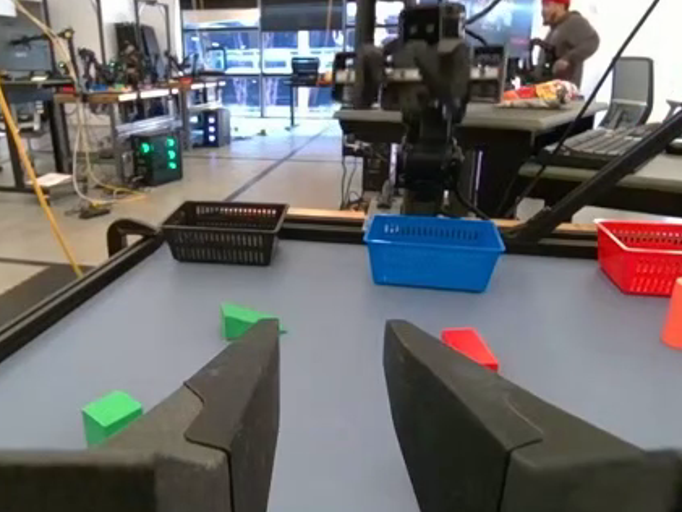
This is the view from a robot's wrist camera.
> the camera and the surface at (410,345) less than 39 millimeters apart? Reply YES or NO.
NO
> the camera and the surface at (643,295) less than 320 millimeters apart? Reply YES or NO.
NO
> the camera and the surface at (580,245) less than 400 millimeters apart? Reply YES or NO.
NO
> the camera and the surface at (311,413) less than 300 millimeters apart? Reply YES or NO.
NO
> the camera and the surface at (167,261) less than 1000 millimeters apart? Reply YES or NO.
YES
